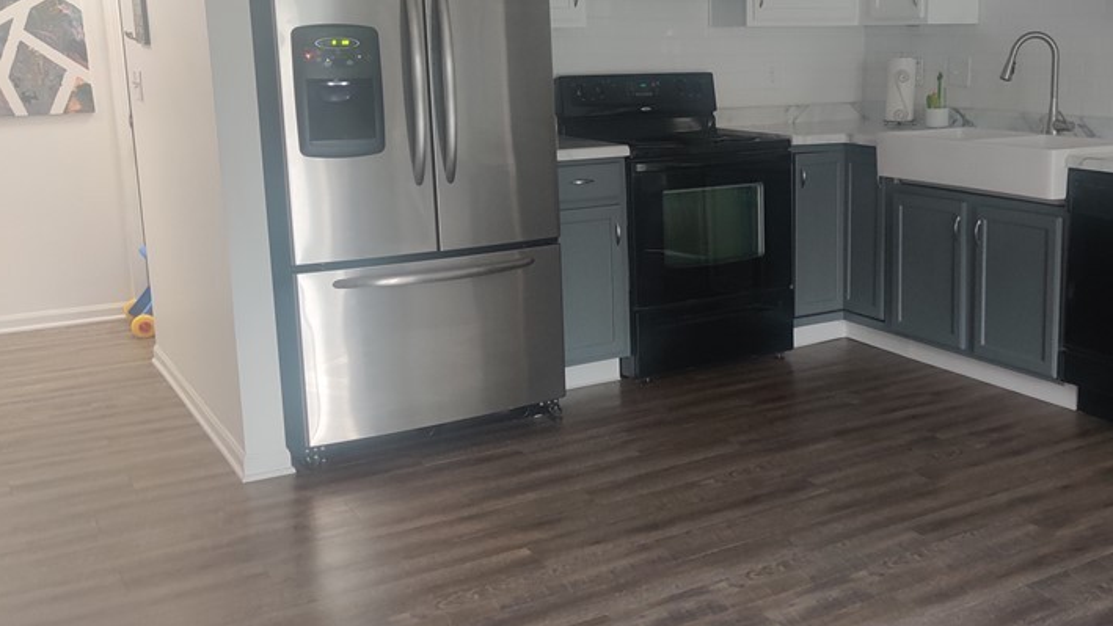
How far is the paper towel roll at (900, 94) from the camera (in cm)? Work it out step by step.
Edges: (903, 56), (899, 125)
True size ~ 31.2 cm
Size in pixels = sqrt((903 - 899)**2 + (125 - 56)**2) = 69 px
Focal length ~ 1250 px
Distance = focal length * true size / size in pixels = 1250 * 31.2 / 69 = 565.2 cm
